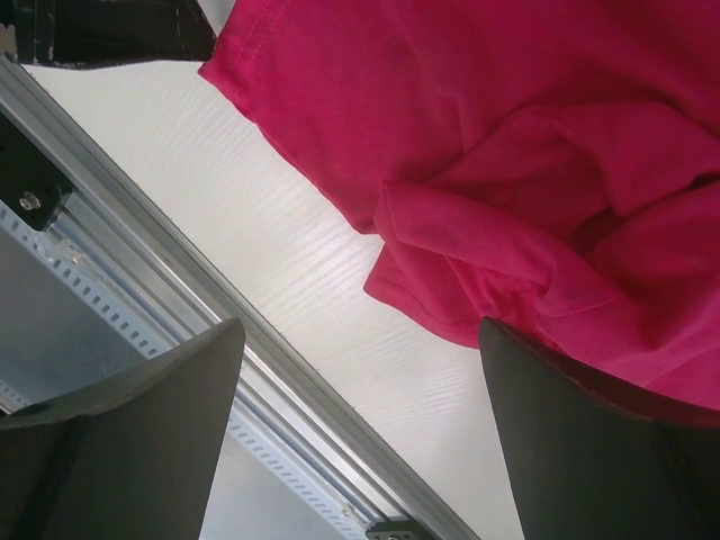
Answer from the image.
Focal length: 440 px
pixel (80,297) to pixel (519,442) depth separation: 28 centimetres
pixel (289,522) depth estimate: 53 centimetres
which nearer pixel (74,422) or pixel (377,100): pixel (74,422)
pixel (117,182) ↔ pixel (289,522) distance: 44 centimetres
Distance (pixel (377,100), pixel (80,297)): 34 centimetres
